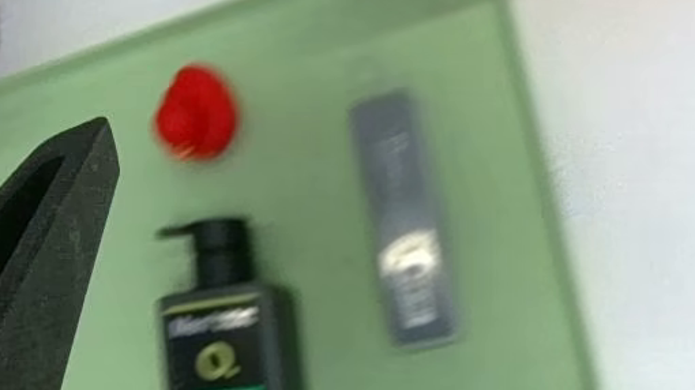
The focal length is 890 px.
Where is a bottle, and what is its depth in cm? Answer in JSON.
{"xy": [229, 333], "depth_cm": 42.7}
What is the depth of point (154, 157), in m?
0.498
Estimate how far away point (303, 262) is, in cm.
45.8
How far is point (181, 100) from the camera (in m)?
0.456
